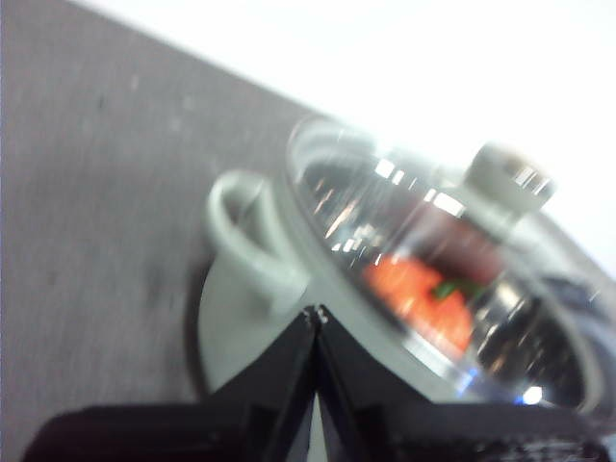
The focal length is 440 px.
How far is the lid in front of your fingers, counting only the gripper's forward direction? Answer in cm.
13

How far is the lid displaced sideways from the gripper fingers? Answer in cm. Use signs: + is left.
-10

